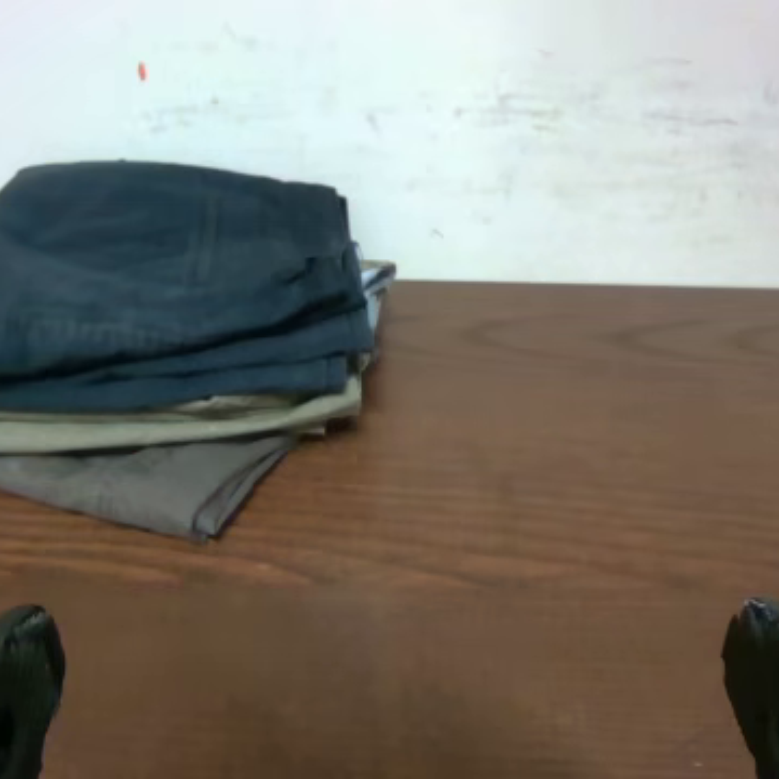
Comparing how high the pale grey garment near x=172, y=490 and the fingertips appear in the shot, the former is higher.
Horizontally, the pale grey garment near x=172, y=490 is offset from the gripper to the left.
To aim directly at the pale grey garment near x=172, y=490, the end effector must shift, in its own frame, down.
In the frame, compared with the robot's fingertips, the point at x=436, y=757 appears lower.
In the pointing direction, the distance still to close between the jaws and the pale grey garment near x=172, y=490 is 0.212 m.
